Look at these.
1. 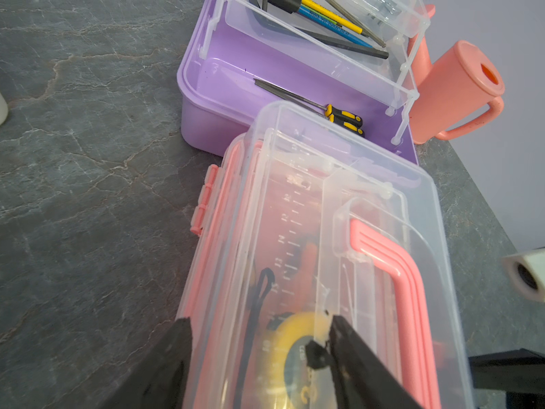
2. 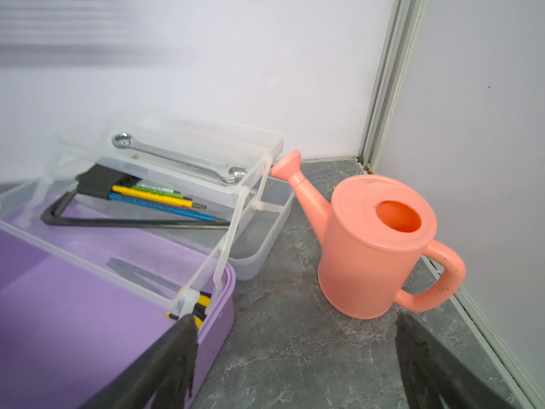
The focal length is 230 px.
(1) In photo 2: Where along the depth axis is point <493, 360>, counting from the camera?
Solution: about 21.7 centimetres
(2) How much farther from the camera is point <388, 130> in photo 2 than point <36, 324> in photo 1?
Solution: 32.0 centimetres
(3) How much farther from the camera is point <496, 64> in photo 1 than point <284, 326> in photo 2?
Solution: 20.6 centimetres
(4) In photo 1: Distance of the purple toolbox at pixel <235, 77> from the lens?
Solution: about 30.3 centimetres
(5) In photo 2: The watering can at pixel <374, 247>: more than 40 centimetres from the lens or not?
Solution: no
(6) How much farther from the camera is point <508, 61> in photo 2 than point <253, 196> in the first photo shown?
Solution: 12.7 centimetres
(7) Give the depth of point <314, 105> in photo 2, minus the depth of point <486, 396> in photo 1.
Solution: 11.9 centimetres
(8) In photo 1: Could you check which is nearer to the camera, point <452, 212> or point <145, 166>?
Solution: point <145, 166>
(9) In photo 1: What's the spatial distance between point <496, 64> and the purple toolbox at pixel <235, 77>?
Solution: about 49.6 centimetres
